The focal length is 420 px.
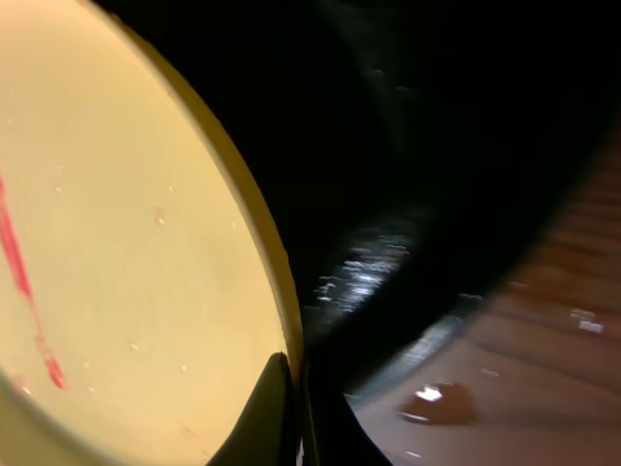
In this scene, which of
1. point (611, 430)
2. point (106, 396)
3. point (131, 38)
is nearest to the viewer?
point (131, 38)

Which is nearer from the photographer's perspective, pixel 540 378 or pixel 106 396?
pixel 540 378

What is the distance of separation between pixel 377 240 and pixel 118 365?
0.346ft

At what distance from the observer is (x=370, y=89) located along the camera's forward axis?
9.8 cm

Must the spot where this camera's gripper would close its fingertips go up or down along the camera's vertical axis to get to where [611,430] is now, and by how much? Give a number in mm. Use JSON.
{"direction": "down", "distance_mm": 22}

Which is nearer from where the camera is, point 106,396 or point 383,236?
point 383,236

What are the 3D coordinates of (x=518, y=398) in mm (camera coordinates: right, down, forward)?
(61, 49, 127)

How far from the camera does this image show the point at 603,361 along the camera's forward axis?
0.379 feet

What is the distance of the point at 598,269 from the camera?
105mm

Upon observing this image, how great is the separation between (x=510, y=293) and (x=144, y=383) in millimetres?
123

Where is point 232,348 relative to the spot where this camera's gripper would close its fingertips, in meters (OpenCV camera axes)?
(-0.017, 0.000, 0.030)

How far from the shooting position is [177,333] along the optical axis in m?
0.133

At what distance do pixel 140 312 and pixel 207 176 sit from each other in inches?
2.30

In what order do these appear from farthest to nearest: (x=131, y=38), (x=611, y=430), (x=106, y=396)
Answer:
1. (x=106, y=396)
2. (x=611, y=430)
3. (x=131, y=38)

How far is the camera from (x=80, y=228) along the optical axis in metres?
0.133

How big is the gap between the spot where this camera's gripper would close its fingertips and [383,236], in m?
0.046

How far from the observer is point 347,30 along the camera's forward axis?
0.094 m

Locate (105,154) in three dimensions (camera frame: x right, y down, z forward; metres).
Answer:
(-0.059, -0.023, 0.117)

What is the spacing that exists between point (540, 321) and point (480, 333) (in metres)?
0.015

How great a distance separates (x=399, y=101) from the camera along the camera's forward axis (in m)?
0.098

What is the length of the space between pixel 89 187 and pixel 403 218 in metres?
0.093

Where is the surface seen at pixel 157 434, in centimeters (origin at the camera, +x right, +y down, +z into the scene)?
(-5.7, 7.4, 15.1)

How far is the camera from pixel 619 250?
0.335ft

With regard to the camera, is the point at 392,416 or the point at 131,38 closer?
the point at 131,38

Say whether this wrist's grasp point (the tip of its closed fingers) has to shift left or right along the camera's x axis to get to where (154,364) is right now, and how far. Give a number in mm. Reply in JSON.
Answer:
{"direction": "left", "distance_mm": 48}

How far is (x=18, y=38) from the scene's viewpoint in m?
0.111
